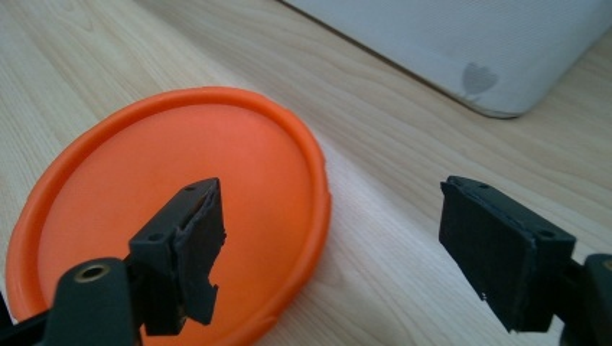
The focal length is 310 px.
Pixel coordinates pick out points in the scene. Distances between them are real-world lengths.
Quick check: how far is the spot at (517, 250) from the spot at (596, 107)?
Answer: 18.5 cm
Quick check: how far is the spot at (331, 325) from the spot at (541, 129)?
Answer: 16.3 cm
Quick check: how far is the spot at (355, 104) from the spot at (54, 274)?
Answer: 18.4 cm
